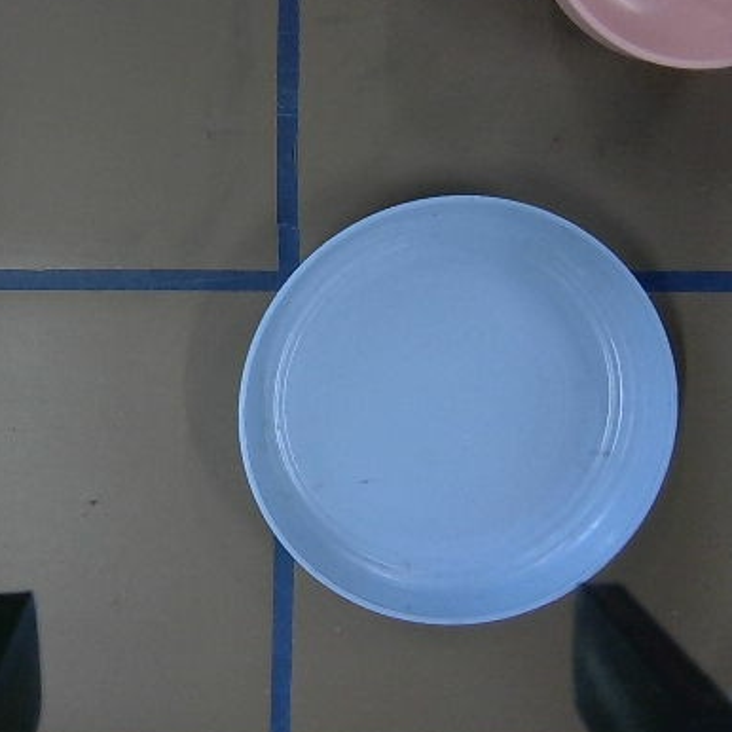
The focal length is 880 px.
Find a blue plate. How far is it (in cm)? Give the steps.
Pixel: (461, 385)
Opposite edges: (239, 410), (676, 410)
Size in the image = 676 - 239 = 437 px
Real size ~ 20.1 cm
Depth = focal length * real size / size in the image = 880 * 20.1 / 437 = 40.5 cm
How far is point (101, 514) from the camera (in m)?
0.431
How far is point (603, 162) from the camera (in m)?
0.413
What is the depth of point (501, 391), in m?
0.421
